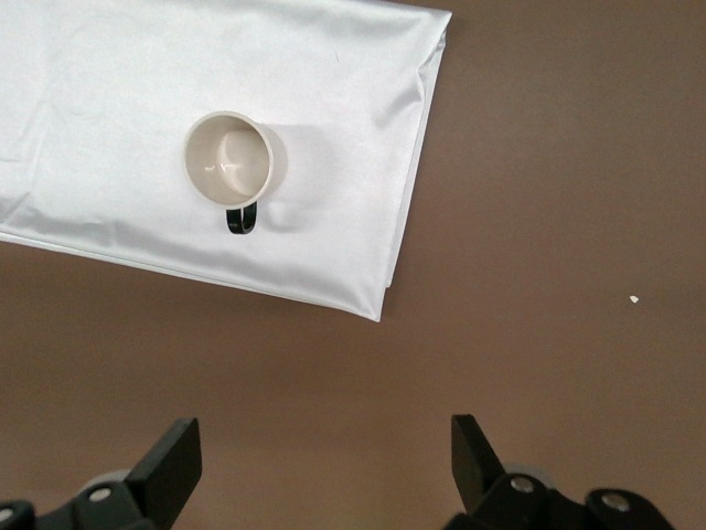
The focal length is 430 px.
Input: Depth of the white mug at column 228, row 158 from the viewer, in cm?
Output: 50.8 cm.
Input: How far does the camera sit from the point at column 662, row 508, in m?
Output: 0.570 m.
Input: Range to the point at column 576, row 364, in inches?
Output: 21.0 in.
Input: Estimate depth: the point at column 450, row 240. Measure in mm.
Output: 511 mm.
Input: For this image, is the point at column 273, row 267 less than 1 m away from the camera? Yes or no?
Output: Yes.
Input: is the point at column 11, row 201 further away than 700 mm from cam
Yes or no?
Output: No.
